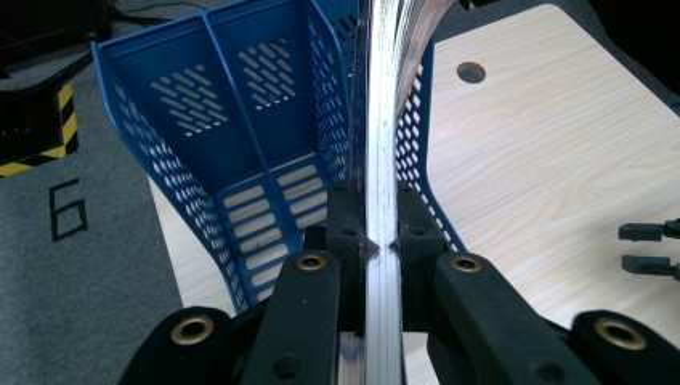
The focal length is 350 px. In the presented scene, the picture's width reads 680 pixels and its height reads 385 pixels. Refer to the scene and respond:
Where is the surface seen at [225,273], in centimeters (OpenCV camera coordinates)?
(-12.3, 8.7, 37.4)

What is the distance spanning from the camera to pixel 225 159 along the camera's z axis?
448 mm

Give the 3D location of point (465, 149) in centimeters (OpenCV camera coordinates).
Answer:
(19.4, -6.6, 53.6)

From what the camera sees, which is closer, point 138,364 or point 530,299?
point 138,364

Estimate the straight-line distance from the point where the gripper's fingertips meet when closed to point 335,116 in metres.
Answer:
0.249

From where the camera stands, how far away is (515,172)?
0.519m

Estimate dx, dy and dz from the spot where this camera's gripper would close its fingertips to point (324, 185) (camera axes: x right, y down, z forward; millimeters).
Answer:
(-31, -18, 397)

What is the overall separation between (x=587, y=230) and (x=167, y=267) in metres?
1.096

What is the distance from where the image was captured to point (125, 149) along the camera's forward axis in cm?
127.3

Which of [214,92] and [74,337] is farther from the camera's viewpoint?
[74,337]

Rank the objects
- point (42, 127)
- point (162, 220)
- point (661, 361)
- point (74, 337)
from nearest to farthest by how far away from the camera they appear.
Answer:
point (661, 361) → point (162, 220) → point (74, 337) → point (42, 127)

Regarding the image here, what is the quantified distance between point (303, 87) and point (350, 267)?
34.9 cm

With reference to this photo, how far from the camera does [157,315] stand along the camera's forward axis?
1035 millimetres

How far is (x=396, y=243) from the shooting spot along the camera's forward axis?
0.264 ft

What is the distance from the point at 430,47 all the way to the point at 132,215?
3.888 ft

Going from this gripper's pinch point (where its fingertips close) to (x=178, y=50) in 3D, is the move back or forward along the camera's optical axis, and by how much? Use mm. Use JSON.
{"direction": "forward", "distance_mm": 180}

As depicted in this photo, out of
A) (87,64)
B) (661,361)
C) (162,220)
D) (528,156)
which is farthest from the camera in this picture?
(87,64)

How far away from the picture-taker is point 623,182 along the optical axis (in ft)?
1.678

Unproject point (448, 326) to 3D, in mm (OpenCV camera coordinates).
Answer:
(22, 28, 72)

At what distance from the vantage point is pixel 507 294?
6.4 cm

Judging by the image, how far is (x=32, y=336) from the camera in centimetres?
101.5

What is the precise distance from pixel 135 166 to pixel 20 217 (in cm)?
39.7

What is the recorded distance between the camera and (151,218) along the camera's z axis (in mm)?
1161

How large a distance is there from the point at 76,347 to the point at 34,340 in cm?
12.7

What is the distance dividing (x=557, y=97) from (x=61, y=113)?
1.644 m

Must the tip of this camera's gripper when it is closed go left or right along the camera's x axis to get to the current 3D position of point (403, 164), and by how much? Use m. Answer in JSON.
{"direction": "right", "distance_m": 0.072}
